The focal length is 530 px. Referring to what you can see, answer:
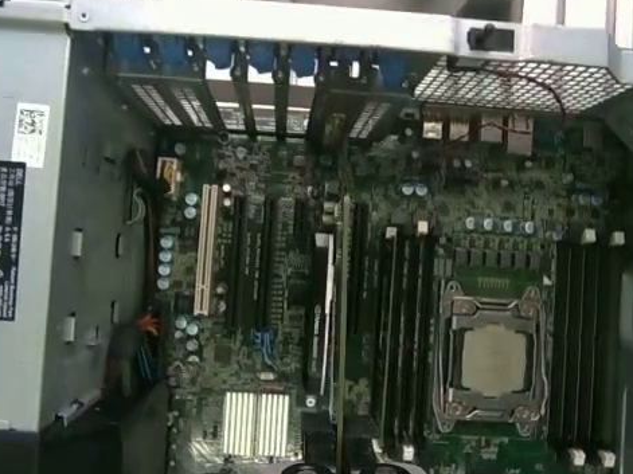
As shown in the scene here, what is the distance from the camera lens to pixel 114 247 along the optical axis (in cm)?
29.4

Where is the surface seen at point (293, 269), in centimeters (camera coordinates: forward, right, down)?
(36.2, -1.6, 2.2)

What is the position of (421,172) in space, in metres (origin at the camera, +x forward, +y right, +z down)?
(0.371, 0.072, -0.045)

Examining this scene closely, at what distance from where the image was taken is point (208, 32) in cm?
21.3

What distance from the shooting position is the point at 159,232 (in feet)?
1.167

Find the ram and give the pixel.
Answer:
(340, 309)

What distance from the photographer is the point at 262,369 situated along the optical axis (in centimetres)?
35.9

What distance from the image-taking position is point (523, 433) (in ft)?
1.203

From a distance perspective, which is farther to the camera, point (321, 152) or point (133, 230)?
point (321, 152)

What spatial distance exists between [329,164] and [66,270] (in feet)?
0.637

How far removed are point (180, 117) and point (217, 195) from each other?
0.179 ft

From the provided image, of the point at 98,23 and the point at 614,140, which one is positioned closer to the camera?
the point at 98,23

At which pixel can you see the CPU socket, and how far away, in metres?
(492, 355), 0.362 metres

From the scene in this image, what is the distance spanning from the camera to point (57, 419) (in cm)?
22.5

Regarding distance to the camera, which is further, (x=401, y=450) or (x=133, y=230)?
(x=401, y=450)

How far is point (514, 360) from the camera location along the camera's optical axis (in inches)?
14.28

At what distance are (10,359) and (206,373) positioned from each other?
0.161 meters

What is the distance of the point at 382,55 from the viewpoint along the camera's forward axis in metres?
0.242

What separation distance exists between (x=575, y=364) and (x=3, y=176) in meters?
0.364
